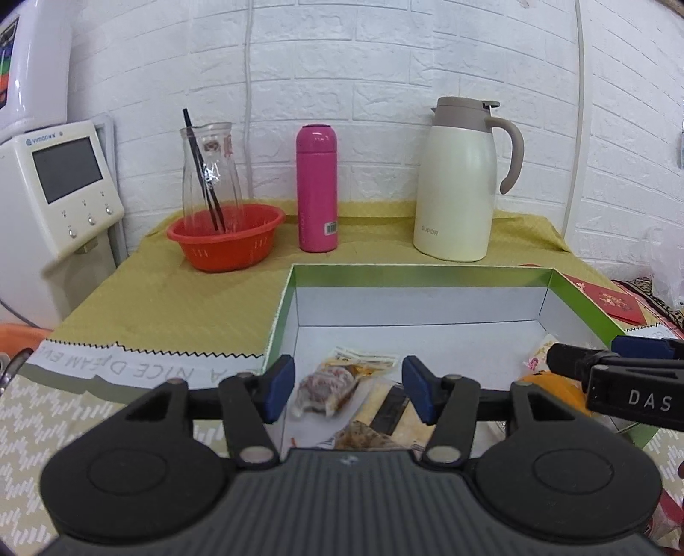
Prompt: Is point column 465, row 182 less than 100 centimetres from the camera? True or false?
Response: true

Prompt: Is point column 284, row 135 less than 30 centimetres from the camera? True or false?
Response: false

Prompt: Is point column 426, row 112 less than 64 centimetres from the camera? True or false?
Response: true

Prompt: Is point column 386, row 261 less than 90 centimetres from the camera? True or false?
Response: true

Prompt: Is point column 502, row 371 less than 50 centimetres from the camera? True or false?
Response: true

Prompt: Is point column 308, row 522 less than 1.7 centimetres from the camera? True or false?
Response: false

